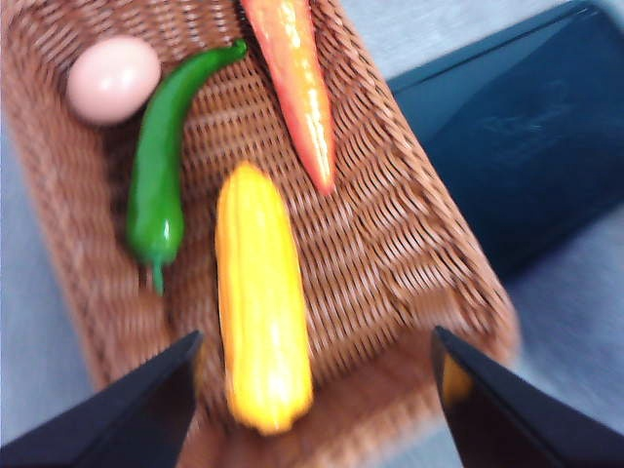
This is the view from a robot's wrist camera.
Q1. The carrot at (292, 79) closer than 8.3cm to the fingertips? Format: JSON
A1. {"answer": false}

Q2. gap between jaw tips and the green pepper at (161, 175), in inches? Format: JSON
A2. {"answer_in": 7}

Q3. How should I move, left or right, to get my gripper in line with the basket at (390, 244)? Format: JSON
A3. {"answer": "right"}

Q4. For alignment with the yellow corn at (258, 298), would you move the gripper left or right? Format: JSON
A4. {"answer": "left"}

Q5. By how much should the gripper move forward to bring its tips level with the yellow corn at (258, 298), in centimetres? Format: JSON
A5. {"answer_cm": 9}

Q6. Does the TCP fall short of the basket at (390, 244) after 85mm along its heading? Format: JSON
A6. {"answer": true}

